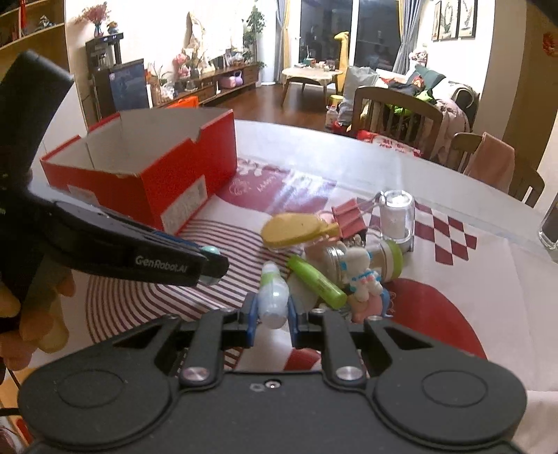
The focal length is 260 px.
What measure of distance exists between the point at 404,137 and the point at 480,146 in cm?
93.7

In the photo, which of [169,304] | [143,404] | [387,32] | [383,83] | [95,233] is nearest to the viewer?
[143,404]

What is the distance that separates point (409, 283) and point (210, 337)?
24.9 centimetres

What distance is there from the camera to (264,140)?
0.527 m

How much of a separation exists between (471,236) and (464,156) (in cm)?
62.5

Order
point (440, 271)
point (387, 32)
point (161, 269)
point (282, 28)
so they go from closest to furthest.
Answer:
point (161, 269) → point (440, 271) → point (387, 32) → point (282, 28)

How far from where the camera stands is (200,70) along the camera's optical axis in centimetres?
279.5

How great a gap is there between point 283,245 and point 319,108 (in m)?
3.382

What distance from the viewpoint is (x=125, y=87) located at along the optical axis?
1701 millimetres

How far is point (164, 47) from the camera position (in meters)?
2.187

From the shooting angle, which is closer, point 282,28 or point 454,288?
point 454,288

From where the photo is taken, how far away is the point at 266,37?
3.572 metres

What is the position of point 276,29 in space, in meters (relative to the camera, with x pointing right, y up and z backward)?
(0.045, 3.730, -3.524)

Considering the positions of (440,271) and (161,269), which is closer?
(161,269)

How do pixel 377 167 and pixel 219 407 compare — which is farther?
pixel 377 167

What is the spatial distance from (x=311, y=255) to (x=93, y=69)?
2541 mm

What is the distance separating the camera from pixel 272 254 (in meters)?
0.296

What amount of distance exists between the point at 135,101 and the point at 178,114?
83.51 inches

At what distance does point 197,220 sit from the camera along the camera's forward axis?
33.6 cm

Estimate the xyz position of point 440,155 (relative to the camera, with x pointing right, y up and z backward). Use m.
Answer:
(1.162, 0.580, -1.483)

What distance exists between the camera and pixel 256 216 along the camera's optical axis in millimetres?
344

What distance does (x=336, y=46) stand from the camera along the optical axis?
361.9cm

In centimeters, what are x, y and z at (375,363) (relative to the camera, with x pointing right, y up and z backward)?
(3.3, -4.0, -7.3)
